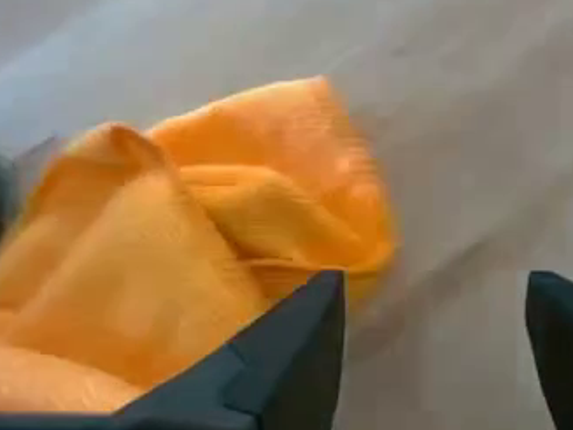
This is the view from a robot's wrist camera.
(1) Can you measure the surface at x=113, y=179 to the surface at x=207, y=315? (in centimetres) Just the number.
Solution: 5.3
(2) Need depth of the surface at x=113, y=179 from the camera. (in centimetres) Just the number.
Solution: 18.1
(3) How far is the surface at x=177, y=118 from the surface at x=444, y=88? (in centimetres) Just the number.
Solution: 9.3
